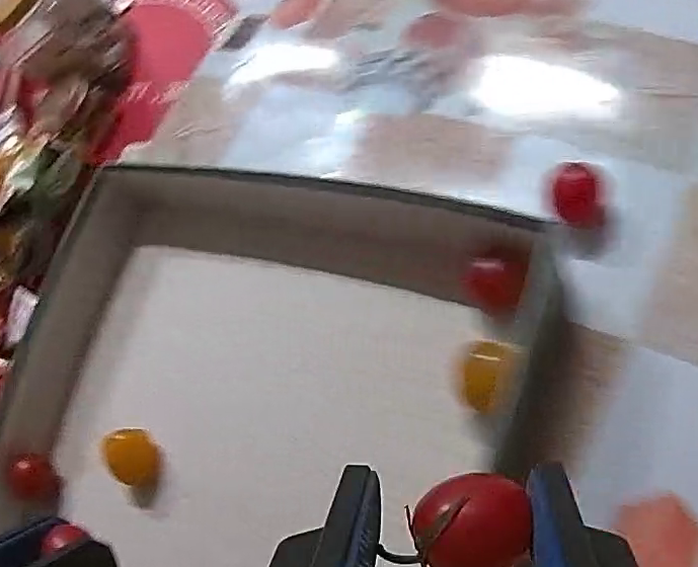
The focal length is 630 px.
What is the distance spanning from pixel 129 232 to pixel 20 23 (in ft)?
1.653

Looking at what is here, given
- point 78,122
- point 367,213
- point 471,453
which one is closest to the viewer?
point 471,453

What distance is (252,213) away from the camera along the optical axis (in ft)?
0.827

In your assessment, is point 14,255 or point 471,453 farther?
point 14,255

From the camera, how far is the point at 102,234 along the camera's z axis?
10.91 inches

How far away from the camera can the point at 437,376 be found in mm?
199

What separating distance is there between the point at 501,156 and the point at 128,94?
0.618m

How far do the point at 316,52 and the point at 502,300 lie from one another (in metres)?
0.169

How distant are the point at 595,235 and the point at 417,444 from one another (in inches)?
3.58

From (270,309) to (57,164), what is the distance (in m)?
0.395

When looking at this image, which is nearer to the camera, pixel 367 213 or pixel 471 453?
pixel 471 453

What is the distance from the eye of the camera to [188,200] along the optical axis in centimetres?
26.7

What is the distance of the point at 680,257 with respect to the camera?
0.591ft

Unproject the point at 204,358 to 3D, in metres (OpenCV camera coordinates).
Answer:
(-0.058, 0.029, 0.242)

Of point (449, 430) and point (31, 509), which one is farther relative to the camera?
point (31, 509)

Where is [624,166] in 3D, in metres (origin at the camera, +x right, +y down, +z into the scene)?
(0.095, -0.042, 0.200)

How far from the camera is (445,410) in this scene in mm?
193

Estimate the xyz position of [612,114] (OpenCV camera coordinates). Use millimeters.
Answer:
(95, -64, 210)

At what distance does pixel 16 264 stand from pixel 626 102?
565mm

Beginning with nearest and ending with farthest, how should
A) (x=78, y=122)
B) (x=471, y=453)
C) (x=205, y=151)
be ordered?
(x=471, y=453)
(x=205, y=151)
(x=78, y=122)

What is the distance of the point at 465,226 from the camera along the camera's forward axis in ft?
0.626

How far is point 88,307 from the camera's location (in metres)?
0.278

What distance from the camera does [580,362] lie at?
0.182 m
